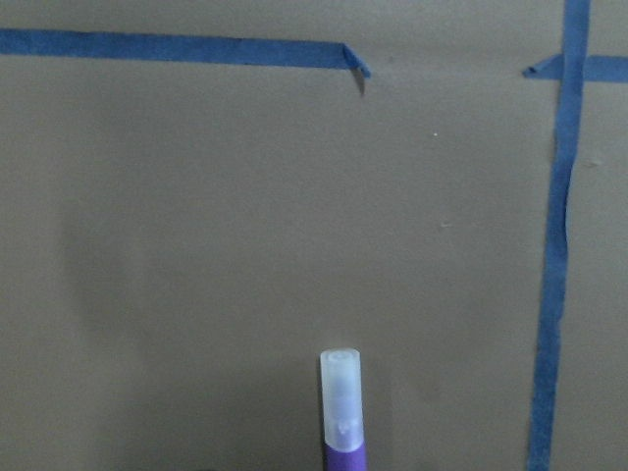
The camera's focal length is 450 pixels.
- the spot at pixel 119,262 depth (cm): 18
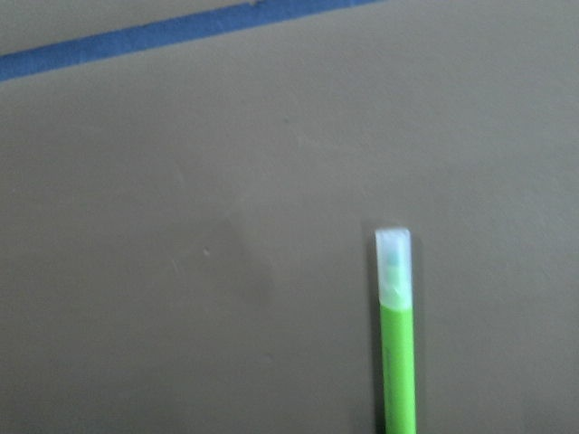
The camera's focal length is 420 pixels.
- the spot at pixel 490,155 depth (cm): 20
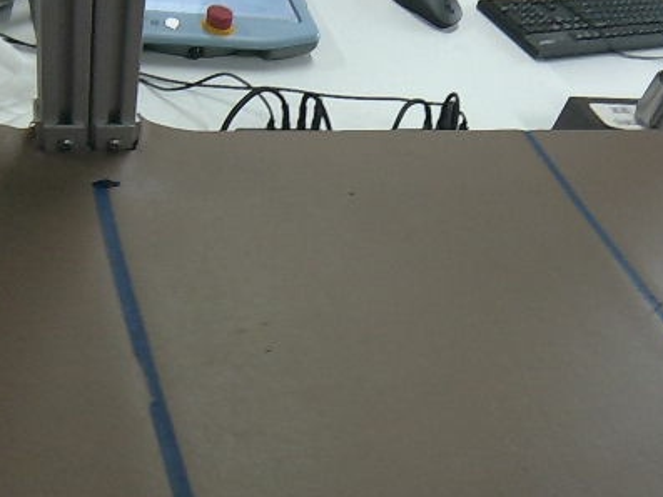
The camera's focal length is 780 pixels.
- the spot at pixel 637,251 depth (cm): 56
